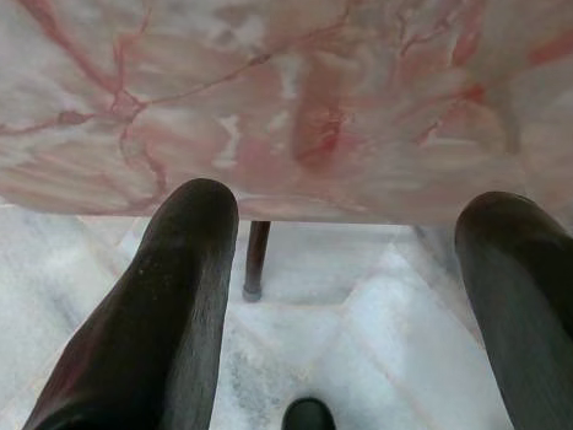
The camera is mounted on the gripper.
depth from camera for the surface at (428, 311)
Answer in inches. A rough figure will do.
Approx. 26 in
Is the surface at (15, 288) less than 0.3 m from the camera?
No
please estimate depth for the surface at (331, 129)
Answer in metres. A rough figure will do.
Approx. 0.25 m
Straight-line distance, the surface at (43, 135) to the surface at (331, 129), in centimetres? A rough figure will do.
Approx. 15 cm
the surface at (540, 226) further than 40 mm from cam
Yes
